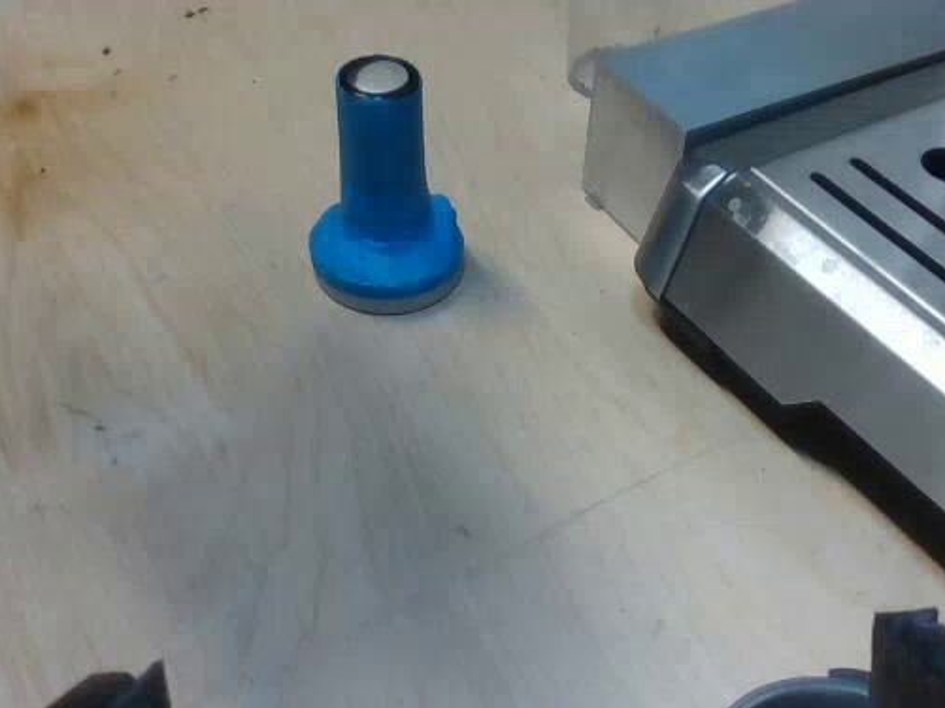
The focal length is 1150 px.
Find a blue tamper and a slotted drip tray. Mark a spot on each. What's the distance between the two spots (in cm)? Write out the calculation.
Blue tamper: pixel (387, 191), depth ≈ 35.4 cm
Slotted drip tray: pixel (932, 248), depth ≈ 31.4 cm
Gap in the image plane ≈ 15.4 cm
Depth gap = 35.4 − 31.4 = 4.0 cm
Distance = √(gap in the image plane² + depth gap²) = √(15.4² + 4.0²) = 15.9 cm
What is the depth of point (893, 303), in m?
0.300
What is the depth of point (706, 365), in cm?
36.4
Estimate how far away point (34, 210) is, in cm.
40.1
